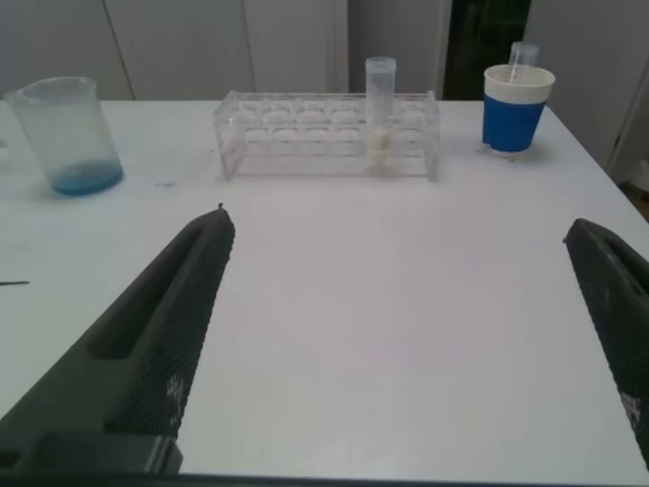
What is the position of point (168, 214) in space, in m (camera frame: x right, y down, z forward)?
(-0.154, -0.029, 0.453)

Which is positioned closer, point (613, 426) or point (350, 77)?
point (613, 426)

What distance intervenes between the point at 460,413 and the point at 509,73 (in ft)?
1.332

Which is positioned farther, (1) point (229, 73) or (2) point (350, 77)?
(1) point (229, 73)

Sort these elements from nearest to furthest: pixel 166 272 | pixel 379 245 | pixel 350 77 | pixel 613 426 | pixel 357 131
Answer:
pixel 166 272
pixel 613 426
pixel 379 245
pixel 357 131
pixel 350 77

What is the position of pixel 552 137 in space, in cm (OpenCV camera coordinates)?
(29.8, -13.9, 54.9)

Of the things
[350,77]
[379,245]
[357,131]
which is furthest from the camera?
[350,77]

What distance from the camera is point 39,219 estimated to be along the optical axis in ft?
1.505

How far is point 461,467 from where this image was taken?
23.6 cm

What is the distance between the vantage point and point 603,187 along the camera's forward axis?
44.8cm

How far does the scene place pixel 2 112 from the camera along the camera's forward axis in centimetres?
69.9

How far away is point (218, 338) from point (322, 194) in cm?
20.2

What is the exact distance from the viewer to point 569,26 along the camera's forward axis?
1339 mm

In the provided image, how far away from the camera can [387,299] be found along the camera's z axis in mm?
340

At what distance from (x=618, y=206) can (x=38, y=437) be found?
494mm

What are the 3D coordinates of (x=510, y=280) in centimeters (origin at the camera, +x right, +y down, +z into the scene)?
(15.2, 3.0, 34.7)

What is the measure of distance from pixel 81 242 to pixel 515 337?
0.385m

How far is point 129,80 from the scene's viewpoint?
4.711ft

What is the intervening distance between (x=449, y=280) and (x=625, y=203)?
22.7 cm

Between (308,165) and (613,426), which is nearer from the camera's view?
(613,426)

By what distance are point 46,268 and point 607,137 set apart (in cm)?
166.8

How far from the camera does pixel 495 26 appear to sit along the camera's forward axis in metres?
2.306

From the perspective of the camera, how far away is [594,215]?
16.03 inches
